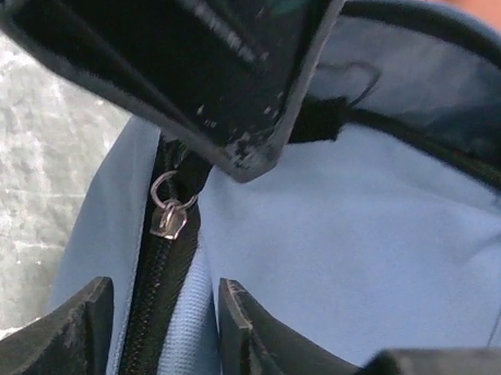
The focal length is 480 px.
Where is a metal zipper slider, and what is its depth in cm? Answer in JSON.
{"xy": [169, 217], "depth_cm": 12.7}
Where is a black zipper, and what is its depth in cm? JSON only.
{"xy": [182, 169], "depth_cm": 12.5}
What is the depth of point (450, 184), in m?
0.26
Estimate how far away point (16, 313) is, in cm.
22.8
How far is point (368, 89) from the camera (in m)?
0.24
